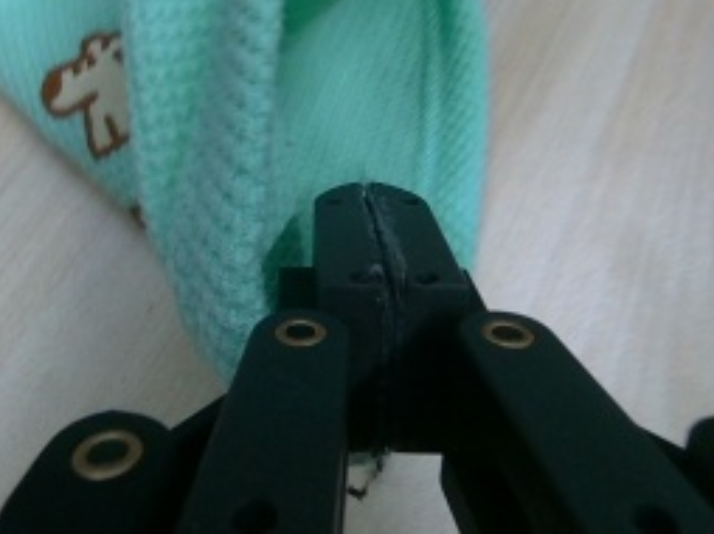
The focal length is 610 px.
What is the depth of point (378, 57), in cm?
12.3
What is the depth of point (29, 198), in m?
0.12
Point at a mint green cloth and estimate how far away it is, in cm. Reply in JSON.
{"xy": [231, 29], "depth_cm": 9.2}
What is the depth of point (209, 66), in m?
0.10
